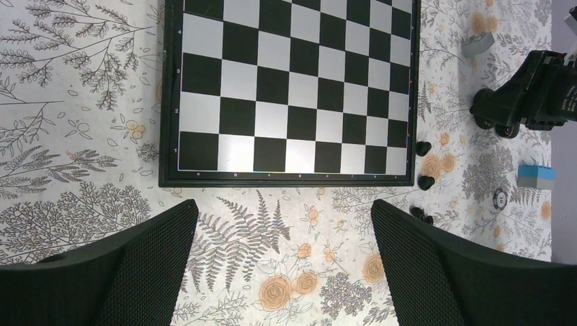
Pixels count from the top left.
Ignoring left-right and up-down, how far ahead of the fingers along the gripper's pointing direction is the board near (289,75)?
7.5in more.

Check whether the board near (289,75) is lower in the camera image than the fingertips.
No.

